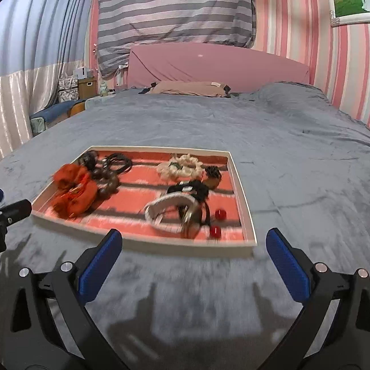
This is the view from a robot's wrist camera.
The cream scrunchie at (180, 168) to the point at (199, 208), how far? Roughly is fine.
12 centimeters.
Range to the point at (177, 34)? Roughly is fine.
134 centimeters.
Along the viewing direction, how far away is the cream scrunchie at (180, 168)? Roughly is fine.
33 centimeters.
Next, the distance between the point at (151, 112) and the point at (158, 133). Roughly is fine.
29 centimeters.
